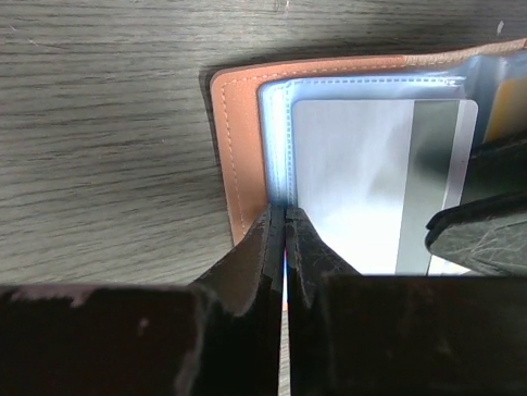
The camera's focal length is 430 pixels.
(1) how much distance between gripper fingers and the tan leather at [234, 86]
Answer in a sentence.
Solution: The gap from the gripper tips to the tan leather at [234, 86] is around 4.9 cm.
